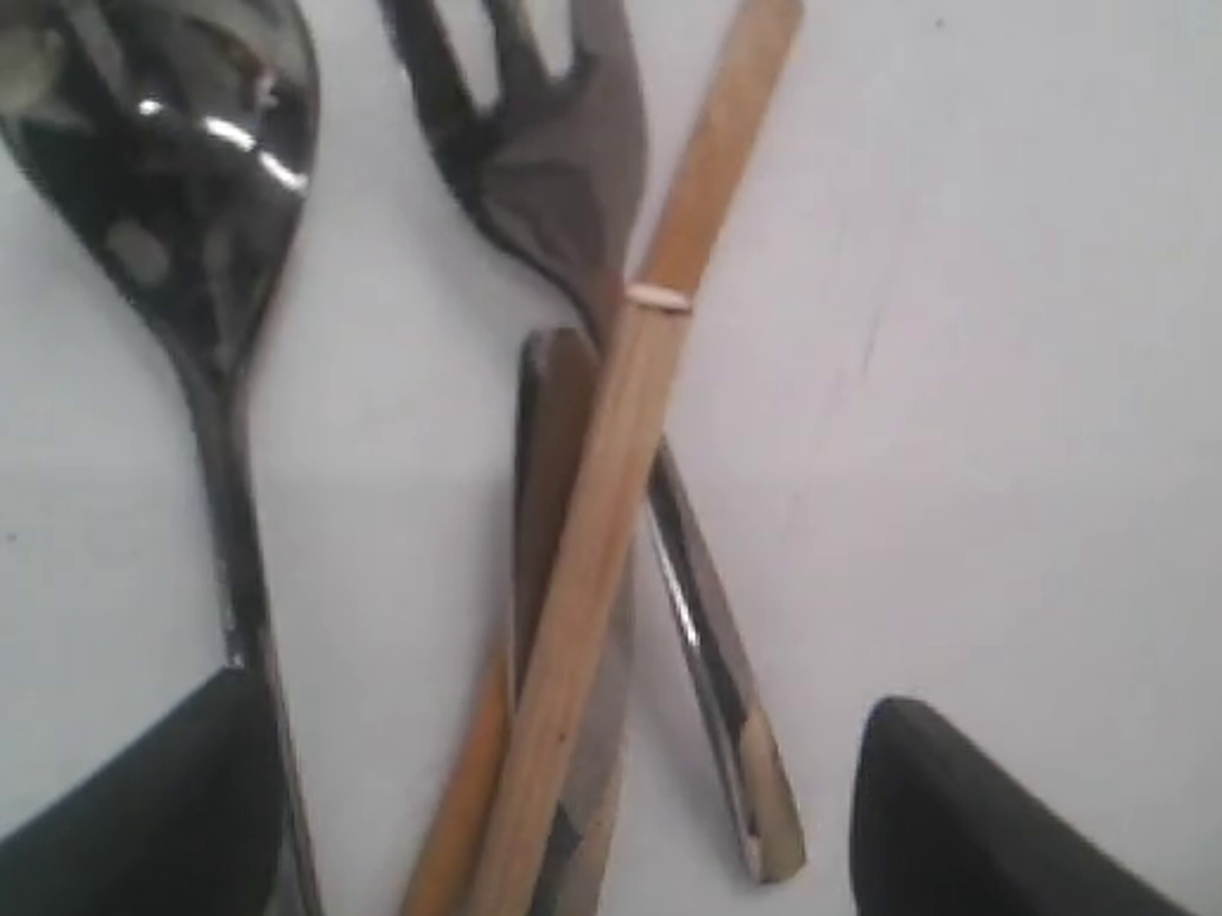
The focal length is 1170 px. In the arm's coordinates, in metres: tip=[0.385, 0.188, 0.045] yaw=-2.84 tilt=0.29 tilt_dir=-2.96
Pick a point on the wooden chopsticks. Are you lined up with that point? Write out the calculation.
Wooden chopsticks: pixel (611, 525)
Going straight down, the gripper lands at: (502, 672)
Offset right in the picture ≈ 0.012 m
Offset up in the picture ≈ 0.021 m
Picture right, in the arm's axes = (cos(yaw), sin(yaw)) = (cos(-2.84), sin(-2.84)) = (-0.955, -0.297)
Picture up, in the arm's axes = (-sin(yaw), cos(yaw)) = (0.297, -0.955)
Move = offset right × picture right + offset up × picture up = 0.012 × (-0.955, -0.297) + 0.021 × (0.297, -0.955) = (-0.005, -0.024) m
Target = tip + move = (0.385, 0.188) + (-0.005, -0.024) = (0.380, 0.164) m
Distance to move = √((-0.005)² + (-0.024)²) = 0.025 m
Lined up (within 0.02 m)? 0.025 ≥ 0.02, so no
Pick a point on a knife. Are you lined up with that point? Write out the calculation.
Knife: pixel (556, 452)
Going straight down, the gripper lands at: (502, 672)
Offset right in the picture ≈ 0.006 m
Offset up in the picture ≈ 0.030 m
Picture right, in the arm's axes = (cos(yaw), sin(yaw)) = (cos(-2.84), sin(-2.84)) = (-0.955, -0.297)
Picture up, in the arm's axes = (-sin(yaw), cos(yaw)) = (0.297, -0.955)
Move = offset right × picture right + offset up × picture up = 0.006 × (-0.955, -0.297) + 0.030 × (0.297, -0.955) = (0.003, -0.030) m
Target = tip + move = (0.385, 0.188) + (0.003, -0.030) = (0.388, 0.158) m
Distance to move = √(0.003² + (-0.030)²) = 0.030 m
Lined up (within 0.02 m)? 0.030 ≥ 0.02, so no
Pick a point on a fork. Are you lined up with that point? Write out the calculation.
Fork: pixel (542, 143)
Going straight down, the gripper lands at: (502, 672)
Offset right in the picture ≈ 0.006 m
Offset up in the picture ≈ 0.064 m
Picture right, in the arm's axes = (cos(yaw), sin(yaw)) = (cos(-2.84), sin(-2.84)) = (-0.955, -0.297)
Picture up, in the arm's axes = (-sin(yaw), cos(yaw)) = (0.297, -0.955)
Move = offset right × picture right + offset up × picture up = 0.006 × (-0.955, -0.297) + 0.064 × (0.297, -0.955) = (0.013, -0.063) m
Target = tip + move = (0.385, 0.188) + (0.013, -0.063) = (0.398, 0.125) m
Distance to move = √(0.013² + (-0.063)²) = 0.064 m
Lined up (within 0.02 m)? 0.064 ≥ 0.02, so no
